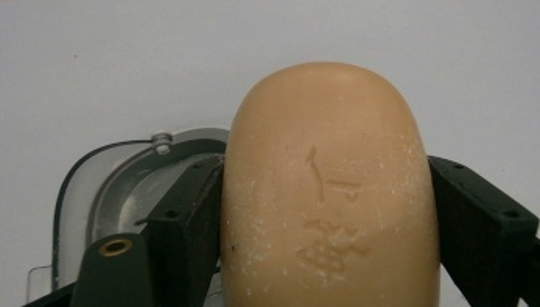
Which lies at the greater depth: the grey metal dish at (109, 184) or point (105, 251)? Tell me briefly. The grey metal dish at (109, 184) is more distant.
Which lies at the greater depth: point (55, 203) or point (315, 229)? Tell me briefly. Point (55, 203) is more distant.
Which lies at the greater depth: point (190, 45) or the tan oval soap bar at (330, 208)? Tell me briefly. Point (190, 45) is more distant.
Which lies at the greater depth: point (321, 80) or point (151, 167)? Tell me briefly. Point (151, 167) is more distant.
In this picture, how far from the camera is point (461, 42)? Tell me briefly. About 0.255 metres.
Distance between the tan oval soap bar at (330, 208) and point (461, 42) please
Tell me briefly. Close to 0.249 metres.
